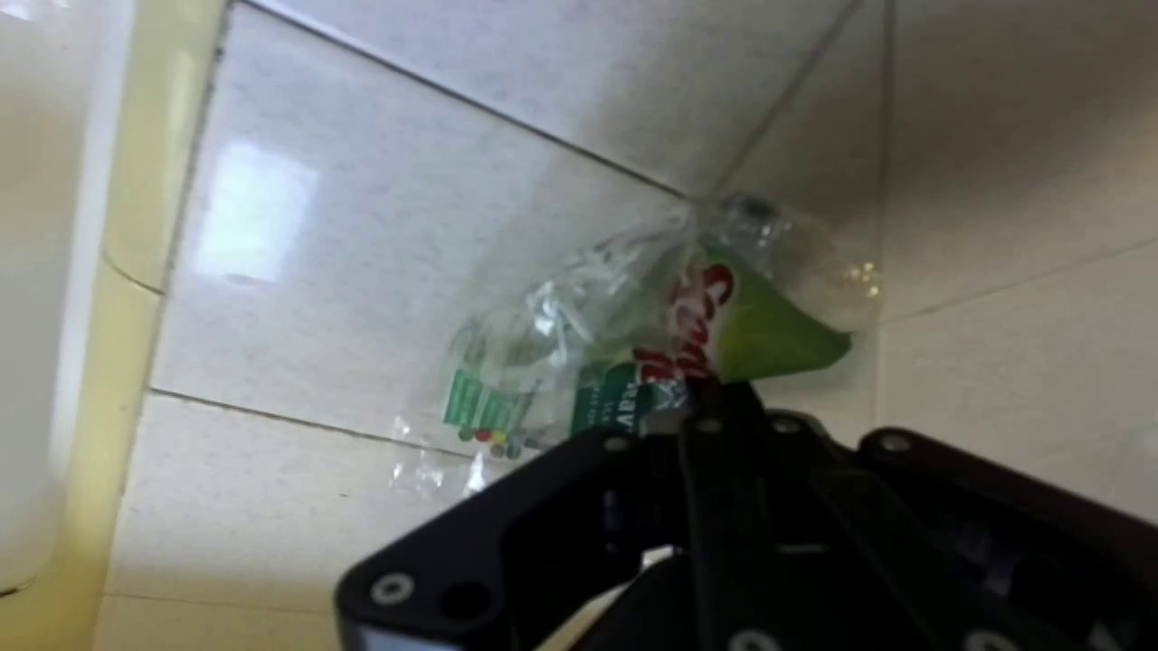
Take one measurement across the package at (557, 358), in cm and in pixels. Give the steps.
True size ≈ 13.4 cm
Endpoints: (399, 414), (850, 255)
Size in pixels = √((850 - 399)² + (414 - 255)²) = 478 px
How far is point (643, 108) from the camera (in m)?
0.142
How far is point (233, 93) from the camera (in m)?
0.128
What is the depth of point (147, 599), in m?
0.238
